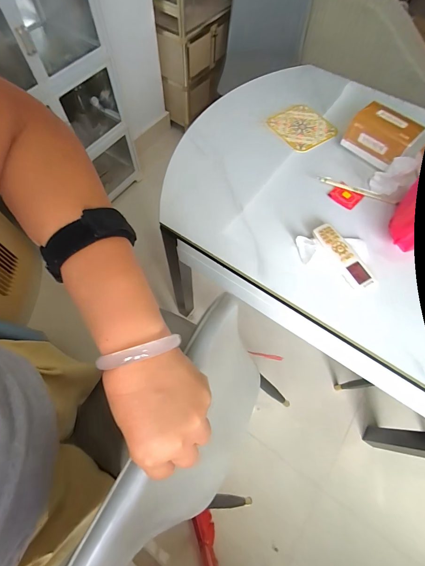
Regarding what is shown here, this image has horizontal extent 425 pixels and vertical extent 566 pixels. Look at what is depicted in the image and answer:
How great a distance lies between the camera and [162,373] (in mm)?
210

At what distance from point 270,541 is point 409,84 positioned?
2.09m

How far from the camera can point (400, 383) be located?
67.5 centimetres

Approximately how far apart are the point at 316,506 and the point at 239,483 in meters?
0.29

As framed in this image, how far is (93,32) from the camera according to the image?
3.531 ft

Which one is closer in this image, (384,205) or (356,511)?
(384,205)

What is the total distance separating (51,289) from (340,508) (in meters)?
1.44

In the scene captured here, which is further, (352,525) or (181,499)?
(352,525)

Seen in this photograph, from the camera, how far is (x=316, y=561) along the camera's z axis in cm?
106.2

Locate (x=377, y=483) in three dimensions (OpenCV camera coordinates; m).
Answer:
(0.622, 0.762, 1.091)

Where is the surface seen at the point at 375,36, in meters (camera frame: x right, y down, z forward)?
(0.775, -1.178, 1.342)

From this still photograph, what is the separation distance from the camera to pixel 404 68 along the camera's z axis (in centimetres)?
135.3

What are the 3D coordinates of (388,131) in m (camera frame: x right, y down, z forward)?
(0.409, -0.354, 0.657)

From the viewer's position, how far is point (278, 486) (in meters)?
1.10

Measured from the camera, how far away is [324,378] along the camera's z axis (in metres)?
1.26

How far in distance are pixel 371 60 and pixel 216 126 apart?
3.862 ft

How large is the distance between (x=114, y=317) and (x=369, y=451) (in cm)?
131.1

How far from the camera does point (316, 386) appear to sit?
1272mm

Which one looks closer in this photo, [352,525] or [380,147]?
[380,147]

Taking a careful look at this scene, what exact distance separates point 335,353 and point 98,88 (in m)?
1.55

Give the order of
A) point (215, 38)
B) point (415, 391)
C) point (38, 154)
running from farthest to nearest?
point (215, 38) → point (415, 391) → point (38, 154)

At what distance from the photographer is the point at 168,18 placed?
134.1 cm

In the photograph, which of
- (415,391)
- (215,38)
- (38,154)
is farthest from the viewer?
(215,38)
